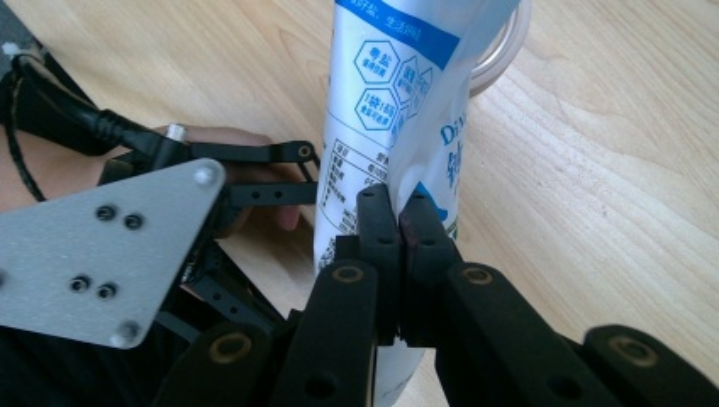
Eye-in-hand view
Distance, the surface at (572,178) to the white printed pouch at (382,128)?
19.3 cm

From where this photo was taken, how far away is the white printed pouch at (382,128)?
11.4 cm

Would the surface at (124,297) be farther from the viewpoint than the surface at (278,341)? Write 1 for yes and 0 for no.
1

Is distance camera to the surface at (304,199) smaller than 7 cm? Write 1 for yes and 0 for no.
0

